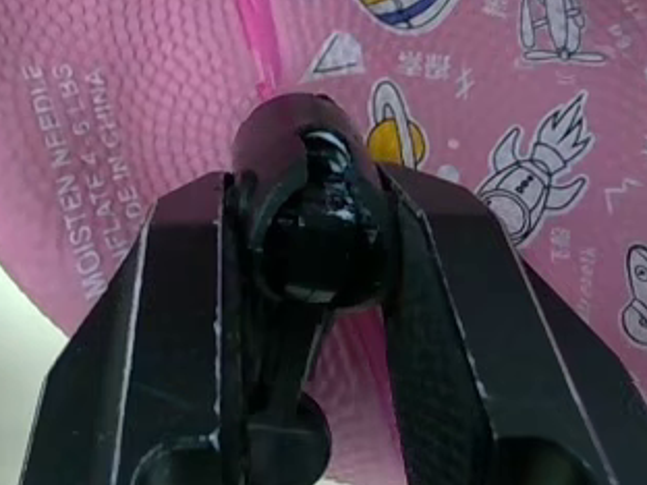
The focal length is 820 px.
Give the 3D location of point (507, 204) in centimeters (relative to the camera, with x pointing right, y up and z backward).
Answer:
(2.4, 0.5, -11.3)

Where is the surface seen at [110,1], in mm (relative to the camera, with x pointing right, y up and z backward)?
(-27, 31, -100)

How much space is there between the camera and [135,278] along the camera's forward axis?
7.3cm

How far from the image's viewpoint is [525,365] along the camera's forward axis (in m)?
0.068

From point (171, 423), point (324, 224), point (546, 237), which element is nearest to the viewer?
point (171, 423)

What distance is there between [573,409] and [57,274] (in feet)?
0.205

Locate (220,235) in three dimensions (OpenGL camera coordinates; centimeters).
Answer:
(-1.0, 0.1, -8.1)

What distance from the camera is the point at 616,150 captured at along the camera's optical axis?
114 mm

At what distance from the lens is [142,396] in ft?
0.206

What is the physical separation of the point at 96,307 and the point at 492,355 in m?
0.034

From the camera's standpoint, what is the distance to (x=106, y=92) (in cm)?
10.2

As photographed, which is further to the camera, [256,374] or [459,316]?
[256,374]

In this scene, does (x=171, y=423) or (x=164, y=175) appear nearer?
(x=171, y=423)

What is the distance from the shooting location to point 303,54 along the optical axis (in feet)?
0.366

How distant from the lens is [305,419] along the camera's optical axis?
100mm

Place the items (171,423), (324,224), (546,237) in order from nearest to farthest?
(171,423) → (324,224) → (546,237)

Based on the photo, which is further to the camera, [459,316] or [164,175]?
[164,175]

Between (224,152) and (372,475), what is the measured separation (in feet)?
0.153

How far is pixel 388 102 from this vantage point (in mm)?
113

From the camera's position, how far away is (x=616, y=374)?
7.0 cm

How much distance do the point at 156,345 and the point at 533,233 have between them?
6.3 centimetres

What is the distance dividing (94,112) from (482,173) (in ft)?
0.173
